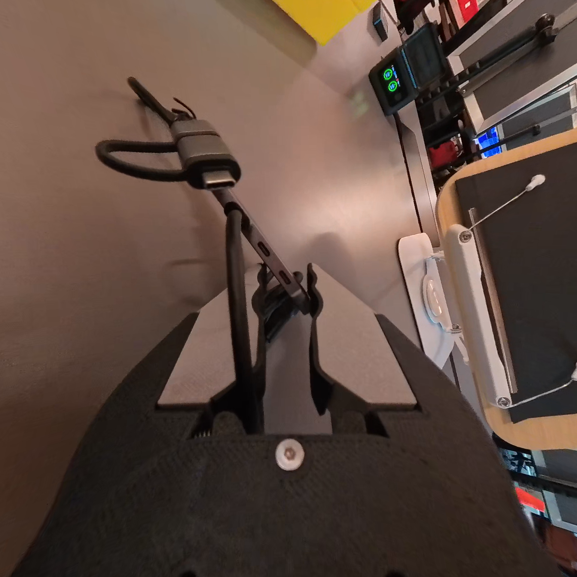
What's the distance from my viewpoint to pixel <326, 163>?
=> 267 millimeters.
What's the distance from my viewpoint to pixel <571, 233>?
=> 251 millimeters.
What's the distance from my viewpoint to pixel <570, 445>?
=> 276 millimeters.
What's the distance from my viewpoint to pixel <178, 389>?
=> 66 millimeters.
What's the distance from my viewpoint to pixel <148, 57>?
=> 148 millimeters.
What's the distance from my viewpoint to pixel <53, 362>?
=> 100 millimeters.
